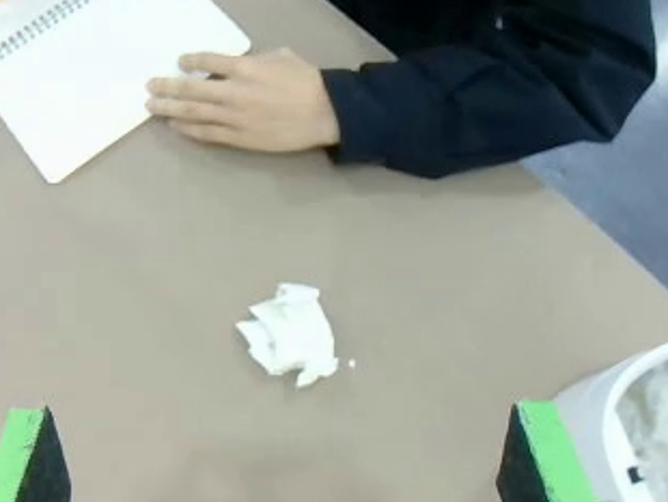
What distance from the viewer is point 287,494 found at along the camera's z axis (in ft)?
1.827

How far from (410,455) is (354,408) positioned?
0.055 m

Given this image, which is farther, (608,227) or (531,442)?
(608,227)

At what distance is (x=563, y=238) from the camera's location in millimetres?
639

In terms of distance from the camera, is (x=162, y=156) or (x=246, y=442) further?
(x=162, y=156)

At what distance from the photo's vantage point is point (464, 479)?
0.571 meters

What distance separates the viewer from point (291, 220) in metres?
0.621

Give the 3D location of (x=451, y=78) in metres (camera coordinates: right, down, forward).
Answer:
(0.091, -0.135, 0.598)

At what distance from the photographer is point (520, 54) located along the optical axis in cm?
60.8

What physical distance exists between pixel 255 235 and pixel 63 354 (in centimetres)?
17.6

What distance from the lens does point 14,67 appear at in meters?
0.641

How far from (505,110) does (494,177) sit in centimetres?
7.2

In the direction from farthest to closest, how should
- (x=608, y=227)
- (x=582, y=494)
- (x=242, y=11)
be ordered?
(x=608, y=227) → (x=242, y=11) → (x=582, y=494)

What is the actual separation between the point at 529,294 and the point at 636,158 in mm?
1221

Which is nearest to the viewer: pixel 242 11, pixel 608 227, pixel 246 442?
pixel 246 442

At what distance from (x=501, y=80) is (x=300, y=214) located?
0.627 feet

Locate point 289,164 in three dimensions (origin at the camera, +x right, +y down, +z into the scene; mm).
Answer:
(-36, -70, 636)

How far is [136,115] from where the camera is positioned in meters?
0.637

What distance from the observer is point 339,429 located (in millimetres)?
575

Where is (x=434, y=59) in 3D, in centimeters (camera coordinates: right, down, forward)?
(8.0, -15.3, 61.0)

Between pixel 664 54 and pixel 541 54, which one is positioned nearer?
pixel 541 54

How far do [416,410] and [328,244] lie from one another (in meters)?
0.147

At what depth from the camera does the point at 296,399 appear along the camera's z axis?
579 millimetres
